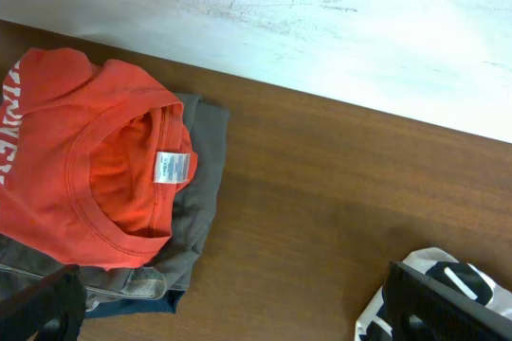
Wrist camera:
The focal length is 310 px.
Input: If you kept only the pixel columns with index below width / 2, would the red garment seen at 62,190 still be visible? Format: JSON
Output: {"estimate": "yes"}
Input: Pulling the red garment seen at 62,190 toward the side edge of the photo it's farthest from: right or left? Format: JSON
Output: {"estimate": "right"}
